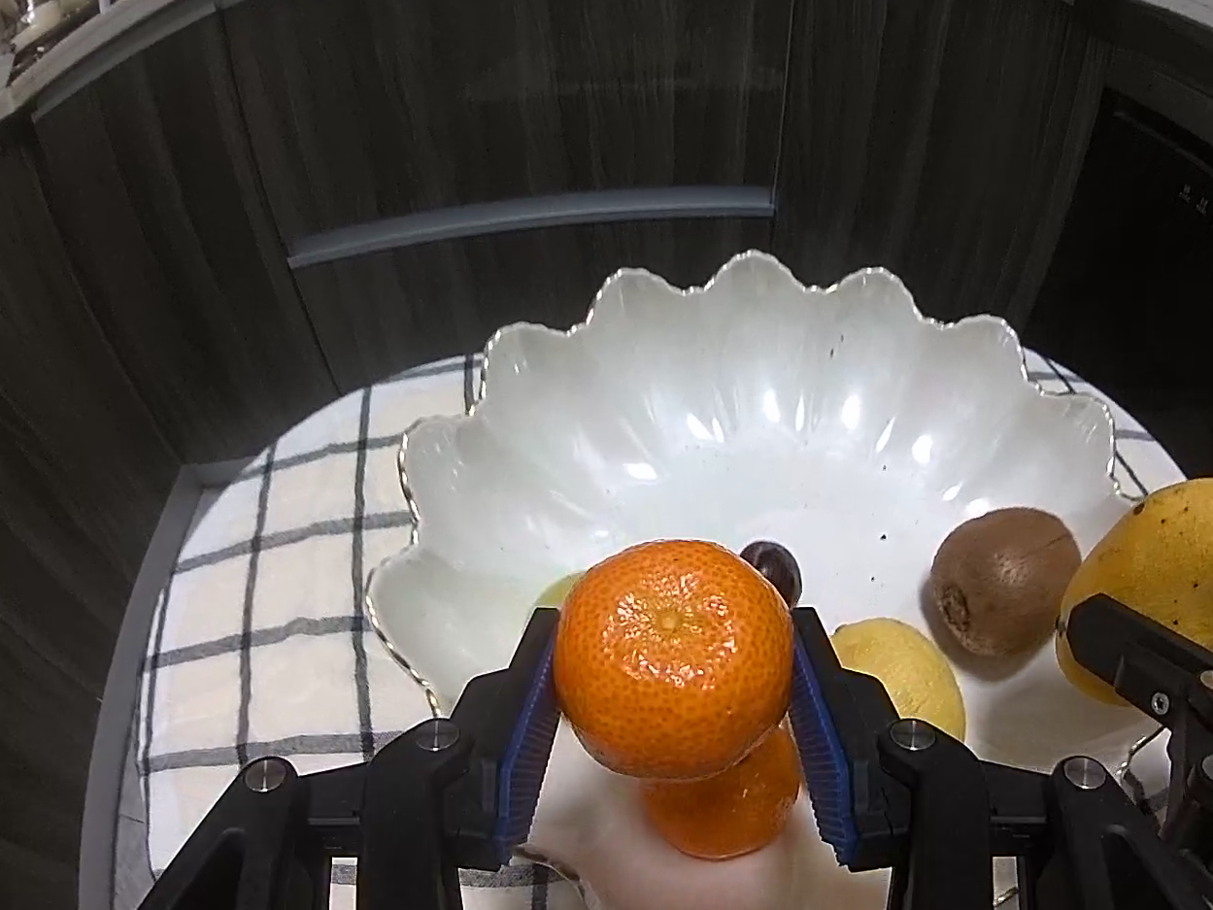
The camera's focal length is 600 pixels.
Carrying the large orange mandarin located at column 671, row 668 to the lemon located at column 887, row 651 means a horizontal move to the right in the frame.
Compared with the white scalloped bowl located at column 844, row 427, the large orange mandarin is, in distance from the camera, closer.
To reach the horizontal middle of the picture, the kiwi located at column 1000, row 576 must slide left.
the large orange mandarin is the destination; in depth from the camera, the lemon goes closer
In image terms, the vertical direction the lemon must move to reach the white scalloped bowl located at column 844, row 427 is up.
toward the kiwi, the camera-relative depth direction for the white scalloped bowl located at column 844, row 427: closer
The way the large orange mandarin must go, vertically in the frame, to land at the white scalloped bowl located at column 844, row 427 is up.
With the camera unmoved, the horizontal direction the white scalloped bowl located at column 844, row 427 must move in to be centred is left.
